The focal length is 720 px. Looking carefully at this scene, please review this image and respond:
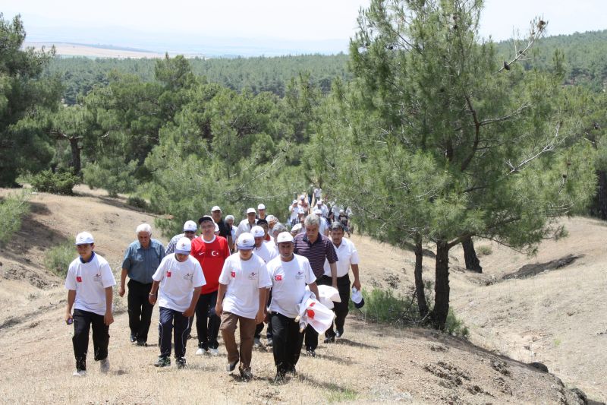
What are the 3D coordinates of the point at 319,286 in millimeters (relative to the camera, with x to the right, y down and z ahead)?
(197, 1018, 8680)

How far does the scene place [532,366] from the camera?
13.1 m

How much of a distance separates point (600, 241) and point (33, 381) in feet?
77.6

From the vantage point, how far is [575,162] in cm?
1278

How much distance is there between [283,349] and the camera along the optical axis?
7914 millimetres

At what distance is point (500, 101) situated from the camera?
516 inches

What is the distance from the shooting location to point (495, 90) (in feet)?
42.8

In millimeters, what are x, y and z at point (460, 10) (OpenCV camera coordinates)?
(2779, -3388, 12680)

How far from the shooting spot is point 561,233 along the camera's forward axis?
44.0ft

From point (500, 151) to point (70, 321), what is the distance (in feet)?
28.2

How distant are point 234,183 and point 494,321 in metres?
8.04

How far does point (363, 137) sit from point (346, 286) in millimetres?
4153

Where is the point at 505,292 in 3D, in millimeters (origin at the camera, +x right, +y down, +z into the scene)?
(5493, 2453, 19516)

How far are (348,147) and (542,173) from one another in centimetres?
356

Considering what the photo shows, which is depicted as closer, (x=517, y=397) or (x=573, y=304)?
(x=517, y=397)

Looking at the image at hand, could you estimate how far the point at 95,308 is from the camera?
8.25 meters

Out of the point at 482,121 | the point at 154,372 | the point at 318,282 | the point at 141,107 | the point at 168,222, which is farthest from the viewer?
the point at 141,107

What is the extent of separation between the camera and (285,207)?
2111cm

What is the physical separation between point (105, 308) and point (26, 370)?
2132 millimetres

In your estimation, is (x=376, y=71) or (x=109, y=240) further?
(x=109, y=240)

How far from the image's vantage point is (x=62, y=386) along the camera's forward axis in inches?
294

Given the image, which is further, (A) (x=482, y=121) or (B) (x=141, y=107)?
(B) (x=141, y=107)

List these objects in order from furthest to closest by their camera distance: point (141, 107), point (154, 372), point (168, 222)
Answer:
point (141, 107), point (168, 222), point (154, 372)
